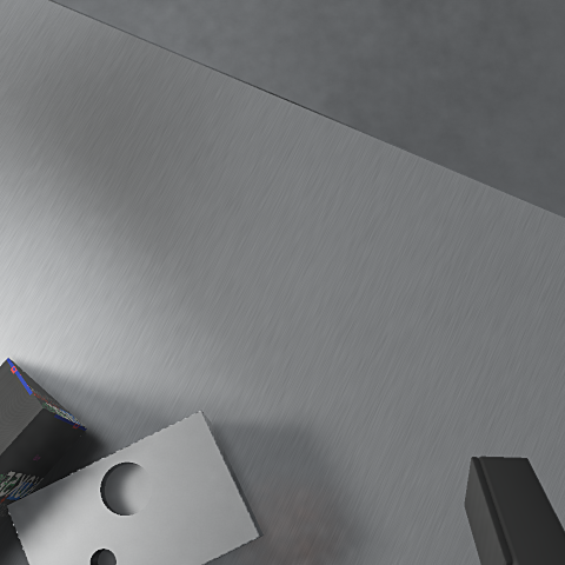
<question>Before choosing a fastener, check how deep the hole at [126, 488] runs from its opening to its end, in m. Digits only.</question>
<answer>0.011</answer>
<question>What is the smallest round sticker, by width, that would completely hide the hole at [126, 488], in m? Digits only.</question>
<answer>0.026</answer>
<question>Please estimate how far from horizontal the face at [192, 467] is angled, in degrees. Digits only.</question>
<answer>0</answer>
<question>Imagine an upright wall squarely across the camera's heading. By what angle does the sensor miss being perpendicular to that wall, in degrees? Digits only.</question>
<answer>15</answer>
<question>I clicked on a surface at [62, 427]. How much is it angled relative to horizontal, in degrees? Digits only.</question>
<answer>90</answer>
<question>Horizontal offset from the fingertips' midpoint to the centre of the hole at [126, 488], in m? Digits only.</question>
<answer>0.072</answer>
